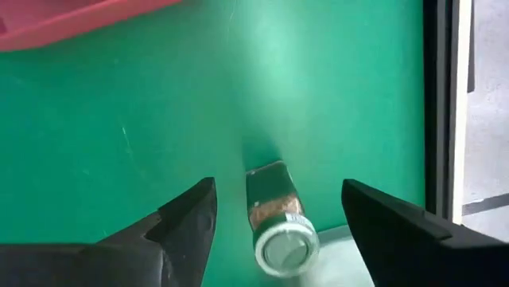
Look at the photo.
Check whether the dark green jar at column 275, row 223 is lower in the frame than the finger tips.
yes
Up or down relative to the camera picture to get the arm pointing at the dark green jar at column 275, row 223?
down
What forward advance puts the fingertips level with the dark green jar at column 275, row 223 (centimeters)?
4.3
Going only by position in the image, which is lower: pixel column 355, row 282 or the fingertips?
pixel column 355, row 282
